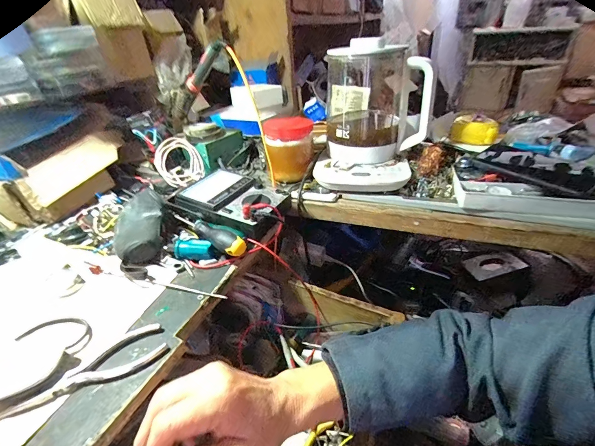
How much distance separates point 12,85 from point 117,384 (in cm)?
47.9

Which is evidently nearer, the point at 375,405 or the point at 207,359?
the point at 375,405

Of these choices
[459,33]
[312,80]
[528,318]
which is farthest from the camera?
[459,33]

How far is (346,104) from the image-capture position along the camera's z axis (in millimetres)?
712

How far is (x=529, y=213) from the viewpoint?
1.476 ft

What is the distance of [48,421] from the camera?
0.956 feet

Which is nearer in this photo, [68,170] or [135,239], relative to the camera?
[135,239]

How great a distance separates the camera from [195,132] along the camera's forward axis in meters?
0.645

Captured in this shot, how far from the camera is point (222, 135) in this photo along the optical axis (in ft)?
2.260

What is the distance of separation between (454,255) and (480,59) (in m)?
1.964

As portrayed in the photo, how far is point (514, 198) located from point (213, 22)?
904 mm

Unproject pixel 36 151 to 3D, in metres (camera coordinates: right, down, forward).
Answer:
(-0.460, -0.126, 0.564)

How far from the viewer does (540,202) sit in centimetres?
44.2

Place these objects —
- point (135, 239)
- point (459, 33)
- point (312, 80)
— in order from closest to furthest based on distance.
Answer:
point (135, 239) < point (312, 80) < point (459, 33)

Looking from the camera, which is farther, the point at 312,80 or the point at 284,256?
the point at 312,80

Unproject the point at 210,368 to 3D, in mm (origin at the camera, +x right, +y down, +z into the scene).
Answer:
(-80, 134, 296)

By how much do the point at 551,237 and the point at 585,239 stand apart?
0.119 feet

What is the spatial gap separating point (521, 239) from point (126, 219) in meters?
0.576

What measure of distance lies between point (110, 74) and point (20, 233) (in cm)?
31.4

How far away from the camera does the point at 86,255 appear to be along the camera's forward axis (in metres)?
0.459

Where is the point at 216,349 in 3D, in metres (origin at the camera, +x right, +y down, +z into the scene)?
(-0.126, 0.196, 0.497)

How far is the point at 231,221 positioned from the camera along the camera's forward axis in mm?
486

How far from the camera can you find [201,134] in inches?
25.10
